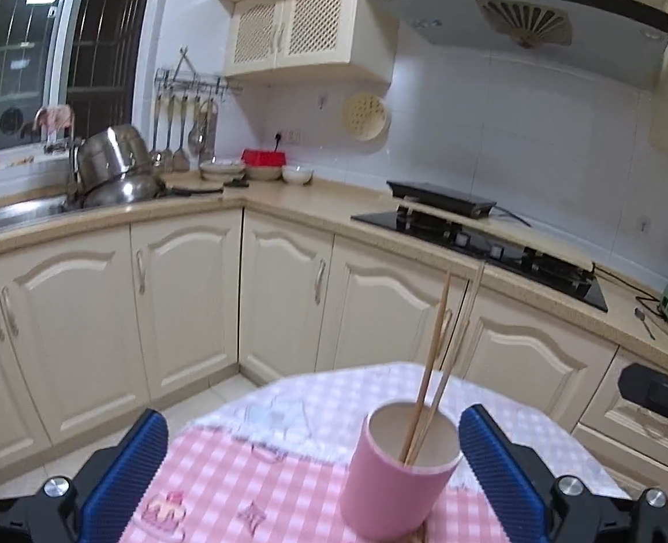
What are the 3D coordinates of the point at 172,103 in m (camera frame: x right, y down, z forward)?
(-0.725, -0.801, 1.393)

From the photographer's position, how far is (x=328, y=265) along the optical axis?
1.062m

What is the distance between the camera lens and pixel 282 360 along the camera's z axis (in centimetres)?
129.0

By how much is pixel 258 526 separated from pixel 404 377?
0.981 ft

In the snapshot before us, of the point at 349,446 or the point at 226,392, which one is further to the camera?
the point at 226,392

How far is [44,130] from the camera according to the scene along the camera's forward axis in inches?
37.29

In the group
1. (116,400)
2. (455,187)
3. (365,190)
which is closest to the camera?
(116,400)

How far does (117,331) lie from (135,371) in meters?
0.181

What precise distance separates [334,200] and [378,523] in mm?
1229

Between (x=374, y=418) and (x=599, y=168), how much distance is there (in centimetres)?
126.4

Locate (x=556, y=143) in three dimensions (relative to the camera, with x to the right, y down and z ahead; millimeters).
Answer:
(810, -486, 1054)

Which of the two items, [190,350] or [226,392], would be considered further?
[226,392]

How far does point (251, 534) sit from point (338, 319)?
2.796 ft

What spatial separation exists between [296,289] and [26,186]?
1.169m

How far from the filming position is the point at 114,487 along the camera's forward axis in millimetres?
61

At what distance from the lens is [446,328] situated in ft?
2.790

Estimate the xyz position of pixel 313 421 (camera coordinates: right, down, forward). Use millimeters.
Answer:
(-23, 170, 379)

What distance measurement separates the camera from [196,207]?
1.071m

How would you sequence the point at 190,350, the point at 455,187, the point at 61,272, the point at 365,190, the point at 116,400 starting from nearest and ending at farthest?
the point at 61,272 < the point at 116,400 < the point at 190,350 < the point at 455,187 < the point at 365,190

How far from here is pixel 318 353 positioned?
1.162m

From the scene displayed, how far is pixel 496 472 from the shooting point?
0.254ft

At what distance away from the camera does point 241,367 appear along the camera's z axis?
147.0cm

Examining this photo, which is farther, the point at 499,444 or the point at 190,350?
the point at 190,350
